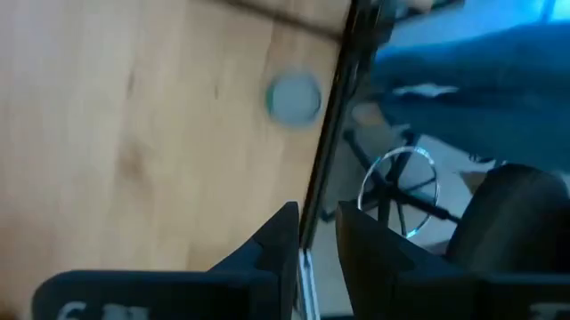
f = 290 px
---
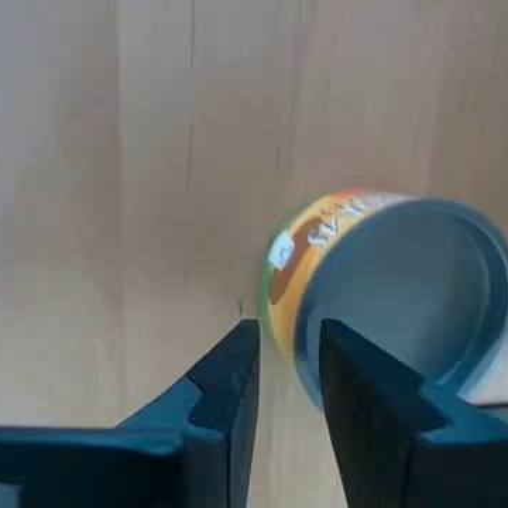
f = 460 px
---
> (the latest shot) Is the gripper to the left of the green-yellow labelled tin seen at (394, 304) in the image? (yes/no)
yes
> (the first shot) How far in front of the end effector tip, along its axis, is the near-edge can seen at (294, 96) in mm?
approx. 281 mm
